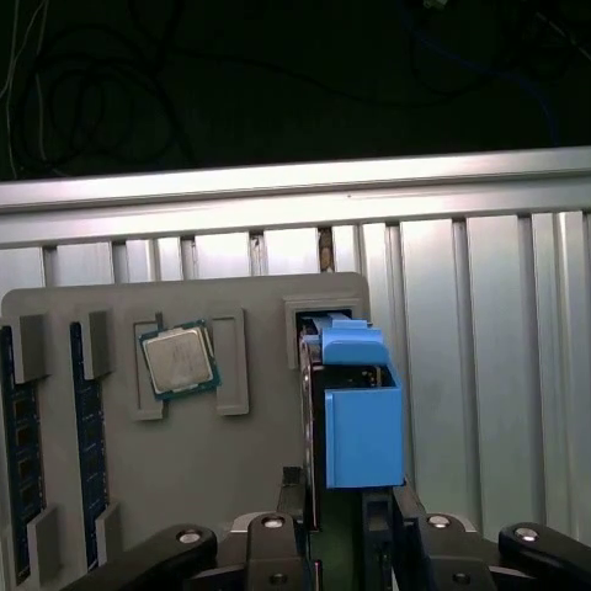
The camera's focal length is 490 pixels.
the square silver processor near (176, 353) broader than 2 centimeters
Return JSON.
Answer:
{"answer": true}
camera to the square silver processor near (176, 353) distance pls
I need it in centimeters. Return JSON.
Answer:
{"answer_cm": 26.3}
